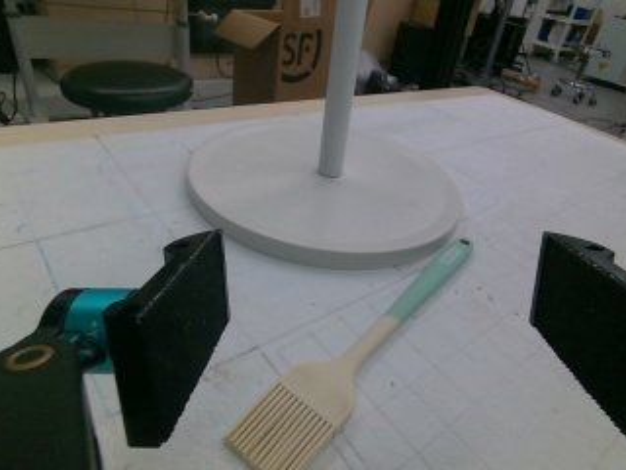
- estimated depth of the pastry brush at (355, 365): 193 millimeters.
- the spot at pixel (51, 20) distance from lens: 1623 millimeters.
- the spot at pixel (32, 32) distance from lens: 1609 millimeters.
- the spot at pixel (87, 147) z distance from camera: 337 millimeters.
- line length the spot at pixel (445, 277) to the pastry brush at (355, 365): 93 millimeters.
- the spot at pixel (544, 73) depth estimate: 4566 millimeters.
- foreground pick, the spot at pixel (474, 335) vs the spot at pixel (445, 277): The spot at pixel (474, 335).
